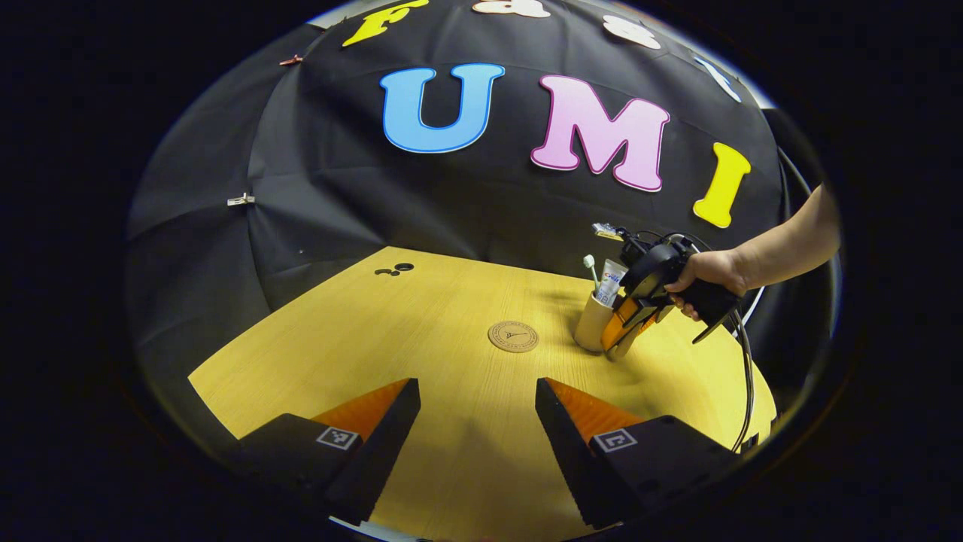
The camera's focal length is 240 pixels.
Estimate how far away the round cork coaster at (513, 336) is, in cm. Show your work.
Real size ≈ 9.0 cm
Edge pixels: (487, 336), (538, 336)
Apparent size = 538 - 487 = 51 px
Depth = focal length × real size / apparent size = 240 × 9.0 / 51 = 42.4 cm
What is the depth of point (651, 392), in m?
0.265
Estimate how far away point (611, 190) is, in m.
0.517
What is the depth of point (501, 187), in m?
0.569
